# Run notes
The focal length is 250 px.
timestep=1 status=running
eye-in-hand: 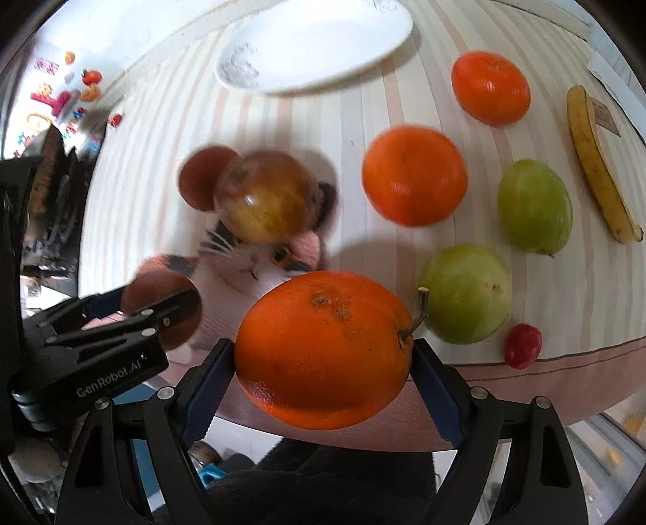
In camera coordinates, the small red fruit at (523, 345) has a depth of 104 millimeters.
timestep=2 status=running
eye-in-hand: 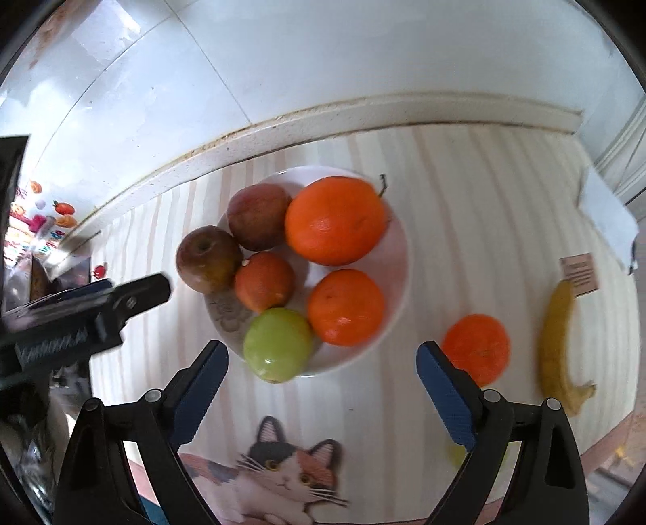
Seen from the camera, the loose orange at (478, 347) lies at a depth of 161 millimeters.
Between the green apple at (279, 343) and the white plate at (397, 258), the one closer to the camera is the green apple.
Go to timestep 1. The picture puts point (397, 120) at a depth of 141 millimeters.
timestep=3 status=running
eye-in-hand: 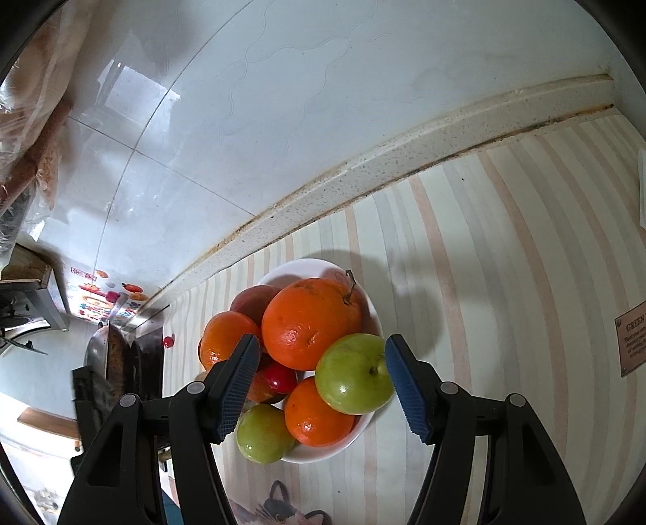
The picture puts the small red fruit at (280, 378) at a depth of 199 millimeters.
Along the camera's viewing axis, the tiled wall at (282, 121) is 199 millimeters out.
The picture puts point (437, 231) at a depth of 212 millimeters.
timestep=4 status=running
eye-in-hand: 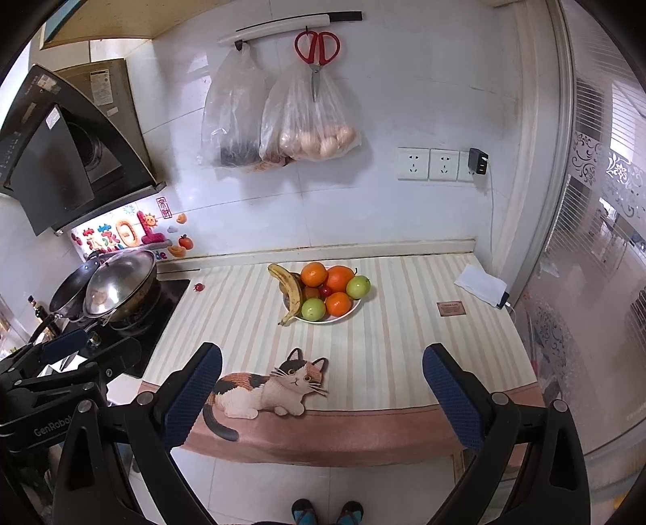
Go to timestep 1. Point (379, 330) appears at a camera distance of 87 millimeters.
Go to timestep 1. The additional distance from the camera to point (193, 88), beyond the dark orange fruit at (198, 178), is 74 millimeters.
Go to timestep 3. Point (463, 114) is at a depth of 177 millimeters.
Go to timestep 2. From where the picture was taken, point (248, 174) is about 307 millimeters away.
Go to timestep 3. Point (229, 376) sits 82 millimeters from the camera.
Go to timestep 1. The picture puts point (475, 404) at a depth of 60 millimeters.
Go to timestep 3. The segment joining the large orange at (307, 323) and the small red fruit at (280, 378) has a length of 64 millimeters.
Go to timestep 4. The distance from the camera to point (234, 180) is 643 millimeters.
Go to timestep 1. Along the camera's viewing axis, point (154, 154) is 217 millimeters out.
